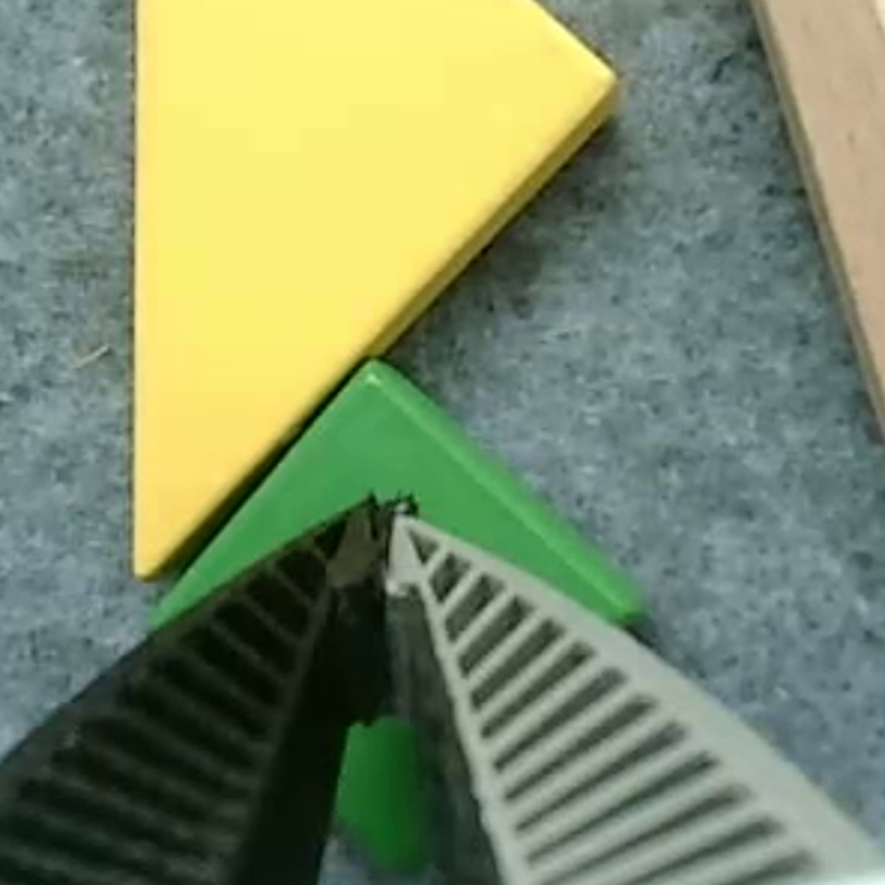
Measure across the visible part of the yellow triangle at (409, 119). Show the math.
True size ≈ 4.9 cm
Endpoints: (137, 117), (603, 122)
Apparent size = sqrt((603 - 137)^2 + (122 - 117)^2) = 466 px
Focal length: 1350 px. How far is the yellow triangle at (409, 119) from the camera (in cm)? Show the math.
Depth = focal length * true size / apparent size = 1350 * 4.9 / 466 = 14.2 cm
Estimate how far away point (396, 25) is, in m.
0.137
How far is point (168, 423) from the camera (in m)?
0.141
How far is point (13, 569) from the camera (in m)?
0.149
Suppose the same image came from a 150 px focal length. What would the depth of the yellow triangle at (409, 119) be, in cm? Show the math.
Depth = focal length * true size / apparent size = 150 * 4.9 / 466 = 1.6 cm
